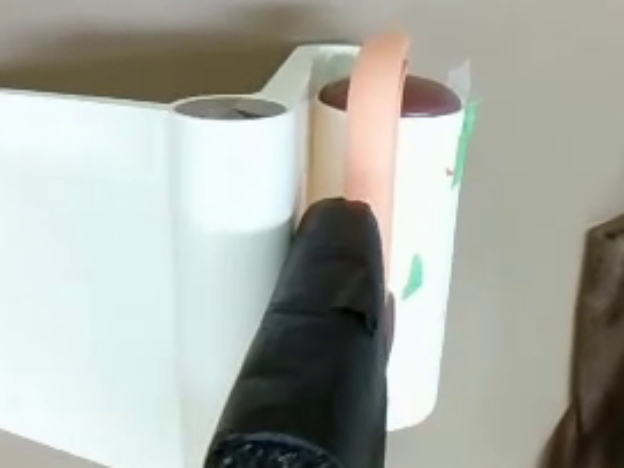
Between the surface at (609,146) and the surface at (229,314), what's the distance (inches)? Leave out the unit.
9.2
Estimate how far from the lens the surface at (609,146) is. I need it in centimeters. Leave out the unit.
34.2
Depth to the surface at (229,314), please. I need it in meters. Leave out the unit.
0.166
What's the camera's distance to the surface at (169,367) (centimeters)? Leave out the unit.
19.3
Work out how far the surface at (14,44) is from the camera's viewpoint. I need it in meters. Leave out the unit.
0.215
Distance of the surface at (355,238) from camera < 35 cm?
Yes.
